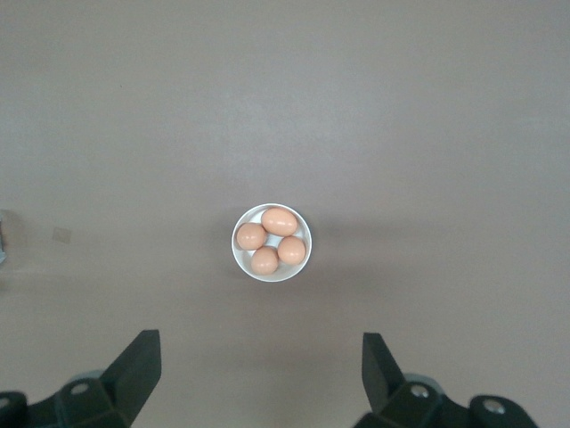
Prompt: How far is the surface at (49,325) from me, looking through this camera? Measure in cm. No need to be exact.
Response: 59

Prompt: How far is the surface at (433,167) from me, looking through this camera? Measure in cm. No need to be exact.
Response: 54

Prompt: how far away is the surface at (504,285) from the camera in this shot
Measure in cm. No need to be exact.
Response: 57

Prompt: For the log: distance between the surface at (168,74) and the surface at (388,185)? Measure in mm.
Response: 386

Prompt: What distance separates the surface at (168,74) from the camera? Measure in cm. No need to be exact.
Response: 53

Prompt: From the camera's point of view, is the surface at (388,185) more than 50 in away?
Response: nope

